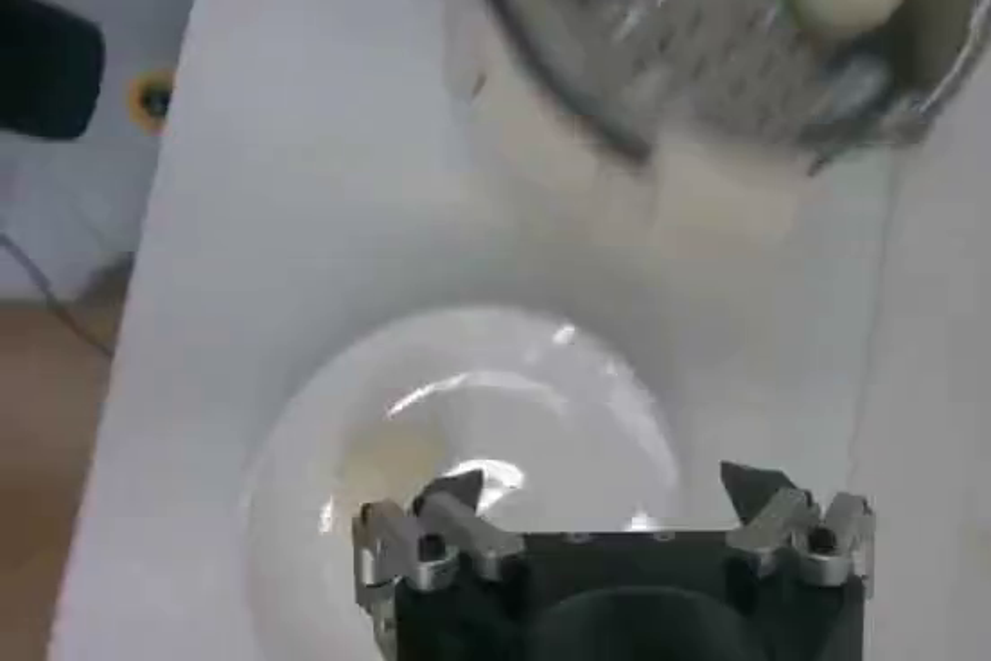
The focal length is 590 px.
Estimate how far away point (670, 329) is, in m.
0.48
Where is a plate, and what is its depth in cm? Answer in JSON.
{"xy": [315, 487], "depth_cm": 38.8}
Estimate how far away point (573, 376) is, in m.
0.44
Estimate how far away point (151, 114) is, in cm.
79.7
